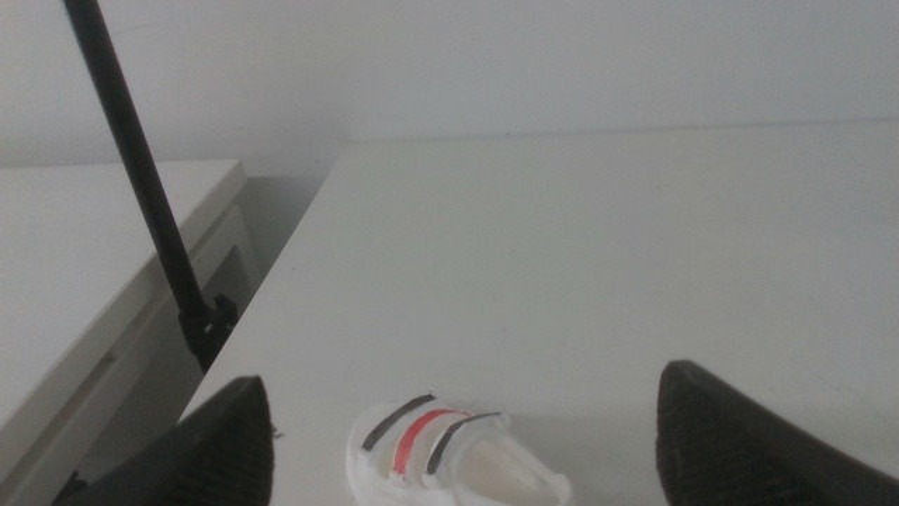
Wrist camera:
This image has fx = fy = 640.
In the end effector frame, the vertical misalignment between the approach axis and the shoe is 9.1 centimeters down.
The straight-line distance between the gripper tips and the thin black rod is 38.2 centimeters.
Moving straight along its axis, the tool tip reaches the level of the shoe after 10.1 centimeters.
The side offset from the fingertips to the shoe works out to 0.4 centimeters to the left.
